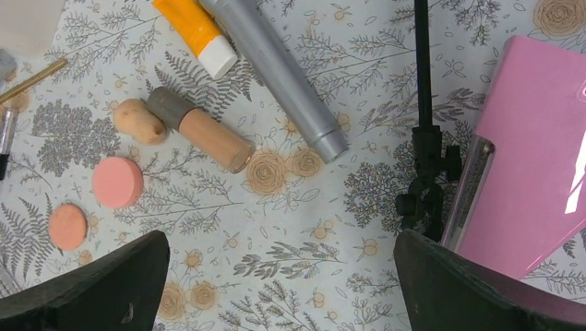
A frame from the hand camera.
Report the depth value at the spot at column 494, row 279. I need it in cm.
about 9.2 centimetres
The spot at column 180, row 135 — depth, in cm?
about 41.7 centimetres
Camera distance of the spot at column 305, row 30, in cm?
about 38.6 centimetres
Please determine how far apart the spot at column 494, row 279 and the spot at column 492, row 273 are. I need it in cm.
about 0.7 centimetres
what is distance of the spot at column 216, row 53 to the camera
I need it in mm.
about 390 millimetres
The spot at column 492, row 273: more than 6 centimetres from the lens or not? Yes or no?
yes
